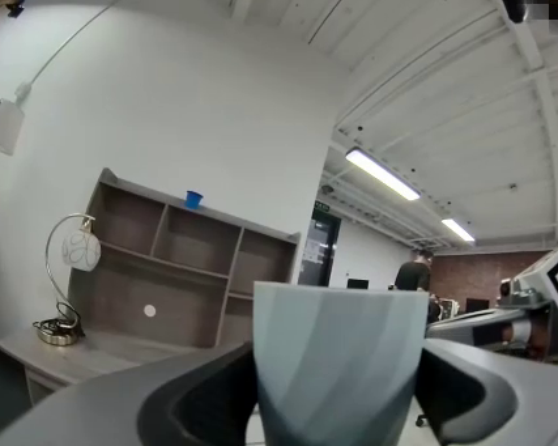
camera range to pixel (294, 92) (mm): 1230
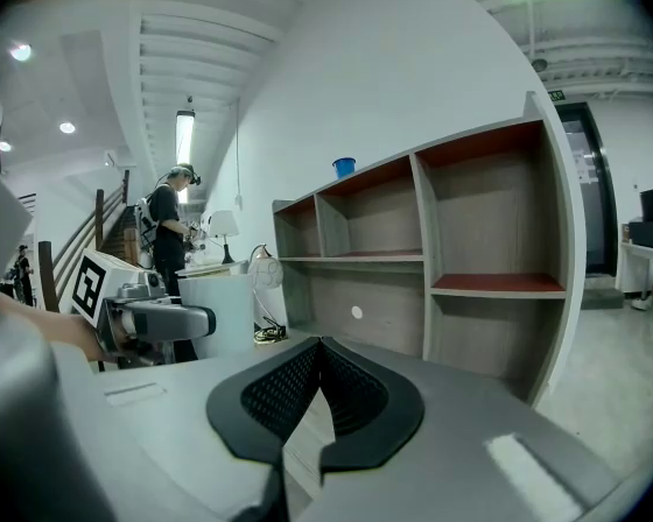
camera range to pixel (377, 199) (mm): 516
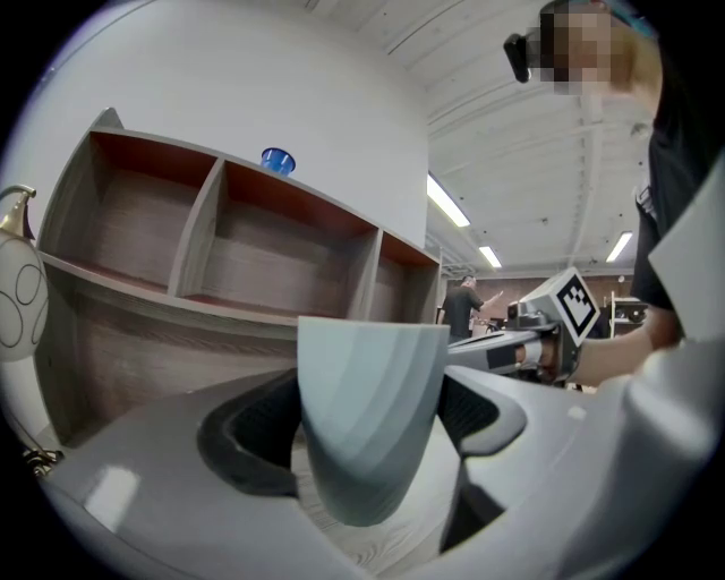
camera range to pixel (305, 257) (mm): 381
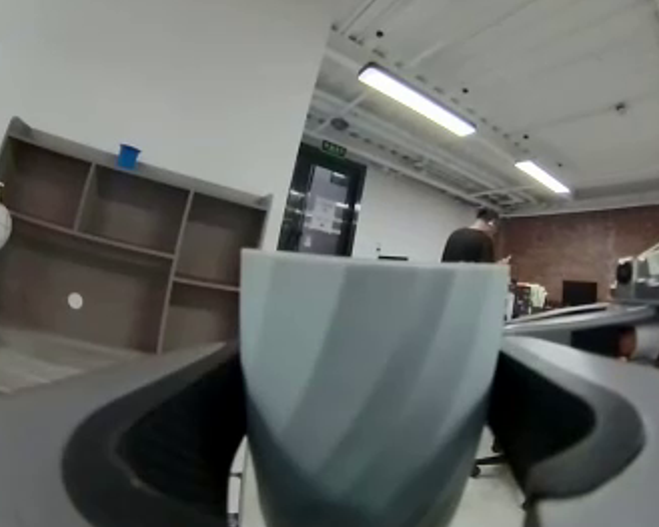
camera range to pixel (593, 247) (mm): 3971
